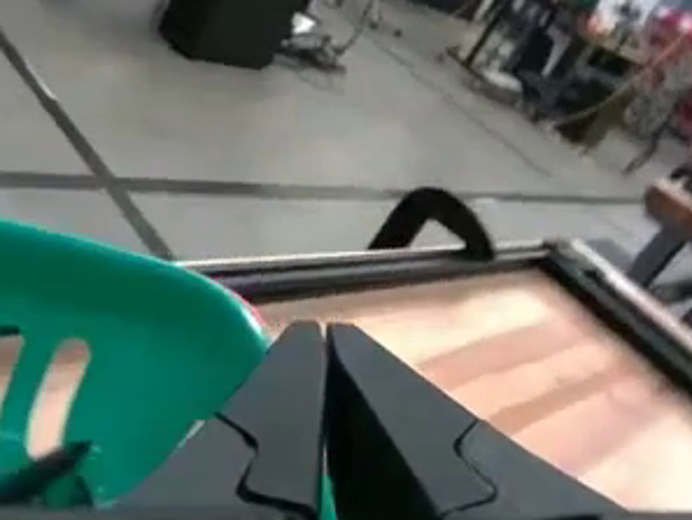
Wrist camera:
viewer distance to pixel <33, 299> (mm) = 277
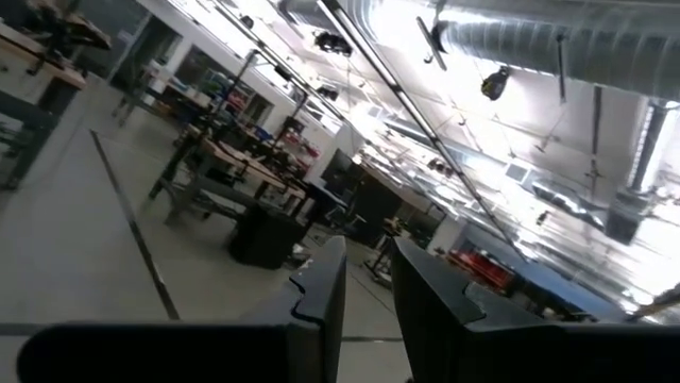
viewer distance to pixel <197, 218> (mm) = 3966
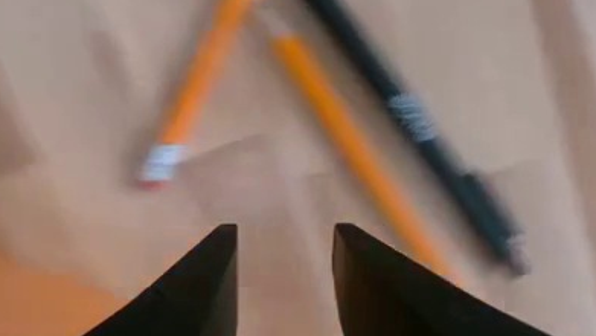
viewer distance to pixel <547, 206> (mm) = 188
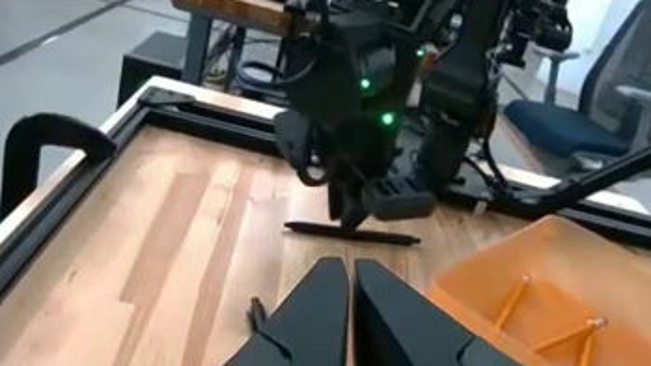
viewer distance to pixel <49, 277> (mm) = 440
